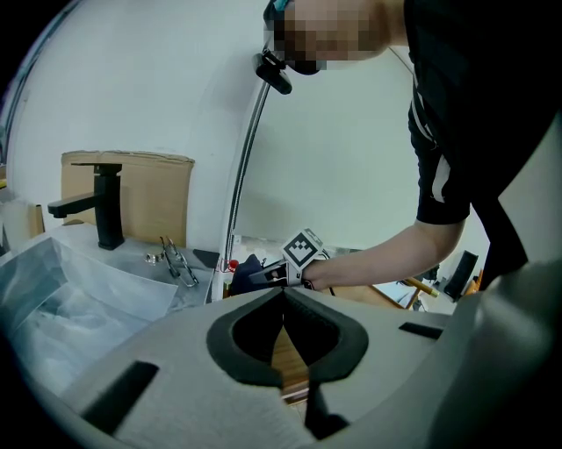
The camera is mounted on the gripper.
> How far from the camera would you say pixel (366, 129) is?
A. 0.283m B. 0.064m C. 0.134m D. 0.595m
D.
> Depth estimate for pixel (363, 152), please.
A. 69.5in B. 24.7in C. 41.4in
B.
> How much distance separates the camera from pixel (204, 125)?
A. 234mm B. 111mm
A.
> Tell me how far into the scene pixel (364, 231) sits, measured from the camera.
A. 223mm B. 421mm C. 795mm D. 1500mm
C.
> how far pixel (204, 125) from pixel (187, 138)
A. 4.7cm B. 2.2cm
A.
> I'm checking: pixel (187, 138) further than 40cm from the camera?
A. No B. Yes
A.
